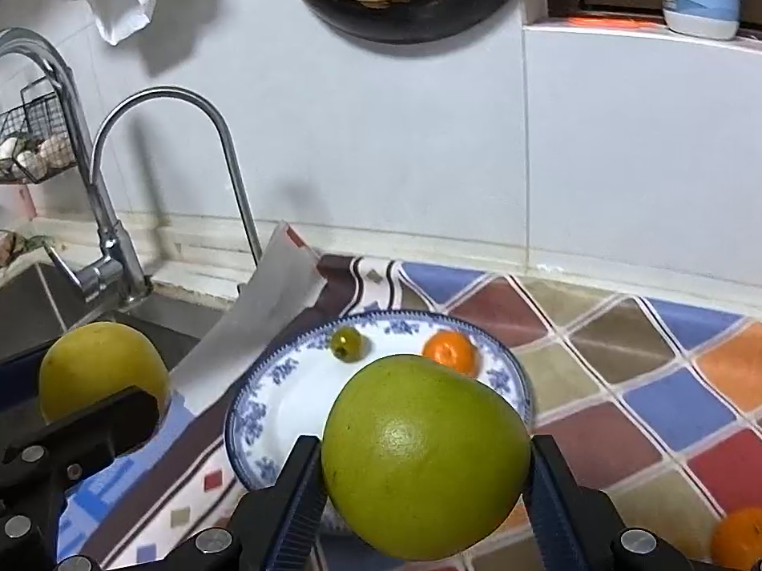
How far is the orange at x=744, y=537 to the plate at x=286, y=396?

about 0.32 m

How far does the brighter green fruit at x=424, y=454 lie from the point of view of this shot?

about 0.09 m

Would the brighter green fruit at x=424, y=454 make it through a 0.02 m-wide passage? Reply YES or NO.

NO

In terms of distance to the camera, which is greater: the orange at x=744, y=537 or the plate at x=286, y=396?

the plate

